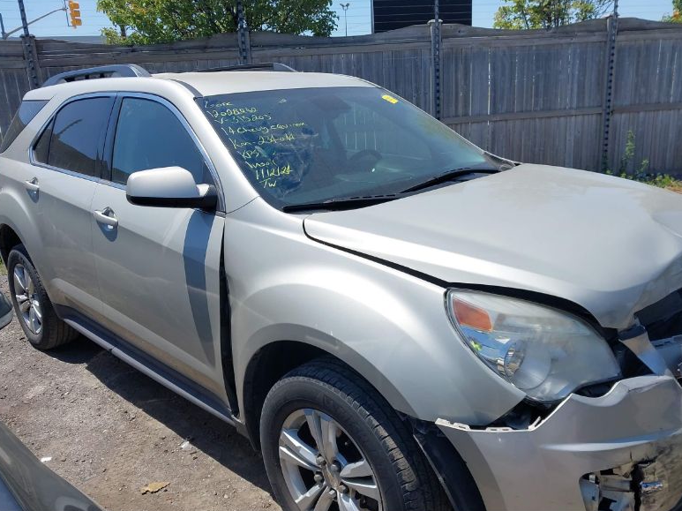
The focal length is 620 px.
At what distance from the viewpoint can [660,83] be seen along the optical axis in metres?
9.68

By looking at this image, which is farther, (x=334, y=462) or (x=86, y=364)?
(x=86, y=364)

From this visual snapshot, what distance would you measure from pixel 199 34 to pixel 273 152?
964 cm

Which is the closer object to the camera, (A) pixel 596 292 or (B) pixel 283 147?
(A) pixel 596 292

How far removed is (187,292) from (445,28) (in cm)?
711

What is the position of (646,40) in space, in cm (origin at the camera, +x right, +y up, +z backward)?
(471, 332, -948)

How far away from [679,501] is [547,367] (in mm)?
639

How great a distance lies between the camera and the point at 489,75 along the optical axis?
9072mm

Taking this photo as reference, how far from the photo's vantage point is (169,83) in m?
3.16

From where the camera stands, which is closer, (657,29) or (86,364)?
(86,364)

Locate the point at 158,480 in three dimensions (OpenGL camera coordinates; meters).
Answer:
(-0.92, -1.14, -3.17)

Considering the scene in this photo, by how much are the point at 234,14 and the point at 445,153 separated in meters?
9.24

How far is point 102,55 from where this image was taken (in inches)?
295

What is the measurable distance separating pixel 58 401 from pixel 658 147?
955 cm

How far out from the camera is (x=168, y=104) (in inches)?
122

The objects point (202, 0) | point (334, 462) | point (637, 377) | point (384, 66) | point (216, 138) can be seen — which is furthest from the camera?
point (202, 0)

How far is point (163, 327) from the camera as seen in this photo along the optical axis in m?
3.02

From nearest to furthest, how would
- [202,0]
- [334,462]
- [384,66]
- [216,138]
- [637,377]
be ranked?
[637,377], [334,462], [216,138], [384,66], [202,0]

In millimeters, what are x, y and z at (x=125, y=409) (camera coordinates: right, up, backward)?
(-1325, -945, -3868)

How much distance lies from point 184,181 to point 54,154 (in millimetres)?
1815

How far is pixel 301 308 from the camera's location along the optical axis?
2224mm

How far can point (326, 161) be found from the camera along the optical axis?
293 cm

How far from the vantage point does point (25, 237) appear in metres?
4.18
